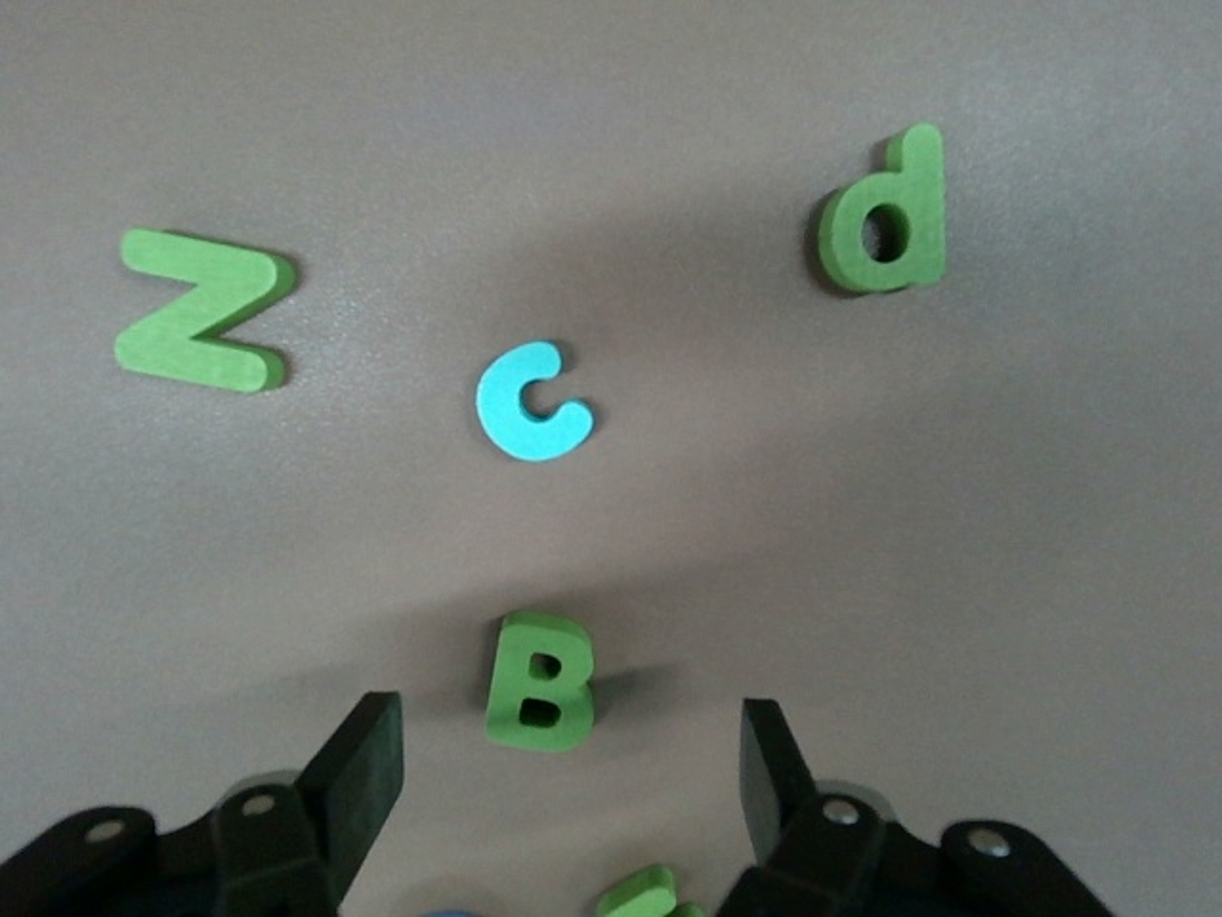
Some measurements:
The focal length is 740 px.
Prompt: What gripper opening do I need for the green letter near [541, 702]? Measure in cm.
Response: 2.2 centimetres

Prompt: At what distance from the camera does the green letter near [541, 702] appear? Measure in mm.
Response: 180 millimetres

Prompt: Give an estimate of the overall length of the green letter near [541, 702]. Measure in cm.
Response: 3.3 centimetres

